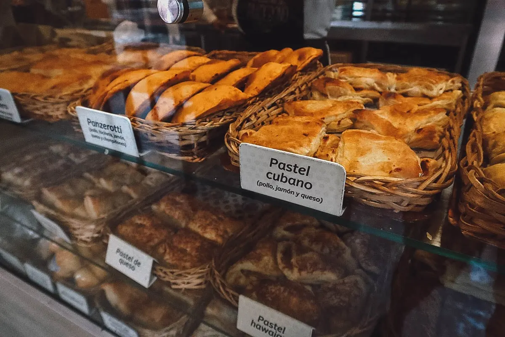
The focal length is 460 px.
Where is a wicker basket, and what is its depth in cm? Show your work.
Position in the image: (362, 183)
Opposite edges: (243, 114), (453, 172)
Apparent size = √((453 - 243)² + (172 - 114)²) = 218 px
True size ≈ 23.7 cm
Distance from the camera = focal length × true size / apparent size = 460 × 23.7 / 218 = 50.0 cm
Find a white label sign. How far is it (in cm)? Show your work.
Position in the image: (293, 177)
Opposite edges: (240, 161), (343, 193)
Apparent size = √((343 - 240)² + (193 - 161)²) = 108 px
True size ≈ 11.7 cm
Distance from the camera = focal length × true size / apparent size = 460 × 11.7 / 108 = 49.8 cm
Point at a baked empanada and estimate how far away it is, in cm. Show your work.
Position in the image: (288, 134)
Opposite edges: (238, 136), (324, 133)
Apparent size = √((324 - 238)² + (136 - 133)²) = 86 px
True size ≈ 10.8 cm
Distance from the camera = focal length × true size / apparent size = 460 × 10.8 / 86 = 57.8 cm
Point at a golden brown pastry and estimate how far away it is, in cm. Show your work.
Position in the image: (406, 124)
Opposite edges: (356, 117), (444, 129)
Apparent size = √((444 - 356)² + (129 - 117)²) = 89 px
True size ≈ 11.9 cm
Distance from the camera = focal length × true size / apparent size = 460 × 11.9 / 89 = 61.5 cm
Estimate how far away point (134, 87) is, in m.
0.669
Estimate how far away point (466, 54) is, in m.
0.649
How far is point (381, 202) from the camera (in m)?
0.496
